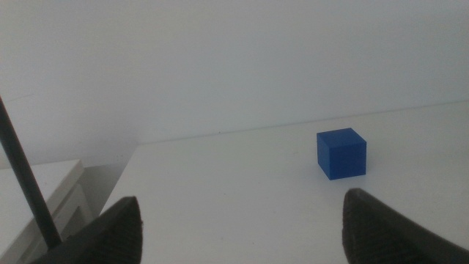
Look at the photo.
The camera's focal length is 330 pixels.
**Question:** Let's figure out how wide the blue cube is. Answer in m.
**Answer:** Around 0.07 m across.

